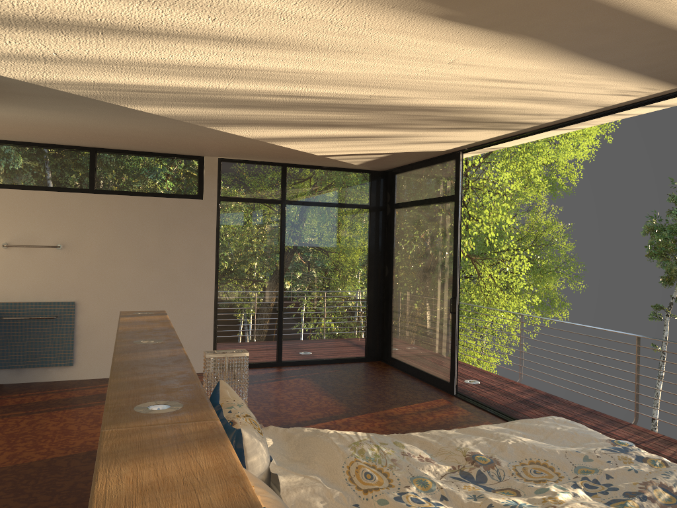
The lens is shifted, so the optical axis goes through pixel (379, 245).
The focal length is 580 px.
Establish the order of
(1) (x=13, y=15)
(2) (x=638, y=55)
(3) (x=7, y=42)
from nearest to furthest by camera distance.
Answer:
1. (1) (x=13, y=15)
2. (3) (x=7, y=42)
3. (2) (x=638, y=55)

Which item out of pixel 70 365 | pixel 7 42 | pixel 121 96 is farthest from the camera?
pixel 70 365

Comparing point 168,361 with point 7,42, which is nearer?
point 7,42

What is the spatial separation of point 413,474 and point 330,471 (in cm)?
31

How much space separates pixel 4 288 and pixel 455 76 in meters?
5.53

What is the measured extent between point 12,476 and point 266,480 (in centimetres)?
254

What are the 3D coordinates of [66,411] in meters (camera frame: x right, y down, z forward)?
(-2.69, 1.43, 5.03)

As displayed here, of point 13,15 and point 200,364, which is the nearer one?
point 13,15

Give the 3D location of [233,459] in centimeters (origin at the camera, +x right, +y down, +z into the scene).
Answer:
(-34, 50, 137)

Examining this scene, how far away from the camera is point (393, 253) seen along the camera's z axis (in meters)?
7.38

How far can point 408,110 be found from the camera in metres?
3.11

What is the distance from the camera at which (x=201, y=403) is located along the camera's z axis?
184cm

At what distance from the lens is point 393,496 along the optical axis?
1971 millimetres

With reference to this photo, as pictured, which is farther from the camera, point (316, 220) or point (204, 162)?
point (316, 220)

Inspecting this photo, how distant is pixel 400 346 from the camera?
712 centimetres

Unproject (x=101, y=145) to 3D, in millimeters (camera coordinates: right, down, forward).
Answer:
(-2759, -987, 5802)

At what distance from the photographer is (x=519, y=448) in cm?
259

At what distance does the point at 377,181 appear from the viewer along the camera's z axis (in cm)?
763

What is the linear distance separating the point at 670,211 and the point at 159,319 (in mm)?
21209

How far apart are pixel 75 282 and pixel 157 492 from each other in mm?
5710

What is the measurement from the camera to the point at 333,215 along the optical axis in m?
7.40

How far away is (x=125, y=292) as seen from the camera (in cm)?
636

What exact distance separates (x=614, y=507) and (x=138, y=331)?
256 centimetres
